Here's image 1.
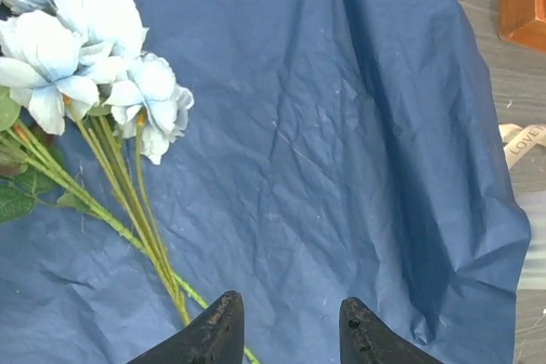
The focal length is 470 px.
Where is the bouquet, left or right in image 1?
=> Left.
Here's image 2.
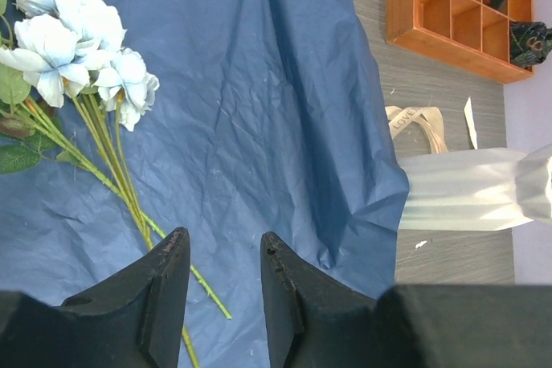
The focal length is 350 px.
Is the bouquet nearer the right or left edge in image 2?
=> Left.
